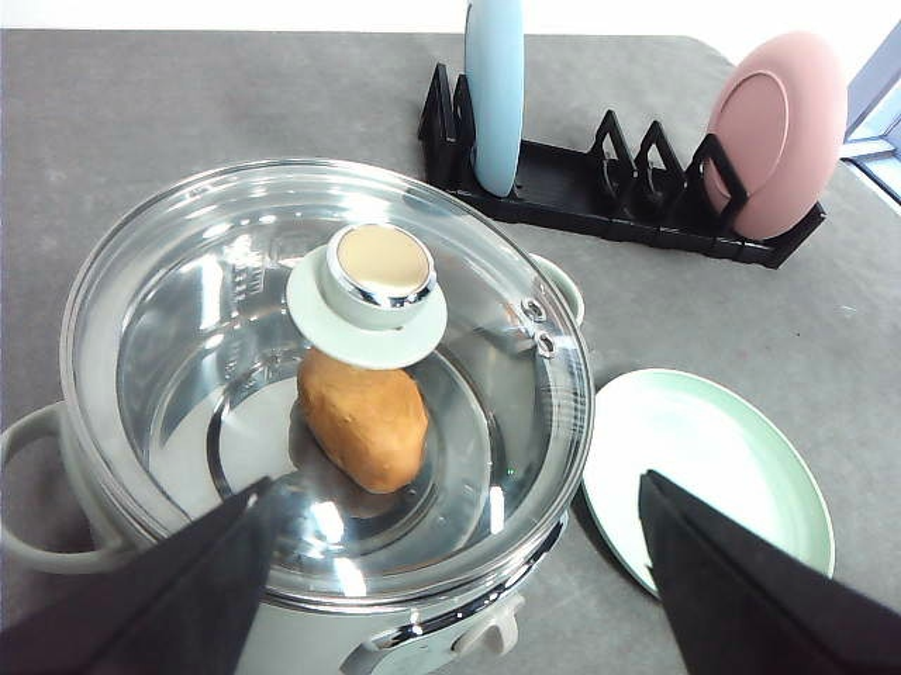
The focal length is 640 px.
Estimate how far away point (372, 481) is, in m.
0.342
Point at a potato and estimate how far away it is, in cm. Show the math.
Pixel: (368, 423)
Edges: (302, 410), (425, 440)
Span in pixels = sqrt((425 - 302)^2 + (440 - 410)^2) = 127 px
True span: about 7.1 cm
Distance = focal length * true span / span in pixels = 640 * 7.1 / 127 = 35.8 cm
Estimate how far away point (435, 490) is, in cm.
38.2
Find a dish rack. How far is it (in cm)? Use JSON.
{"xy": [620, 184], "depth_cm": 65.3}
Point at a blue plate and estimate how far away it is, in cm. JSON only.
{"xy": [493, 92], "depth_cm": 48.8}
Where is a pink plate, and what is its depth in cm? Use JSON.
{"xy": [775, 134], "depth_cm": 60.4}
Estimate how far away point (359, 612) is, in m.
0.226
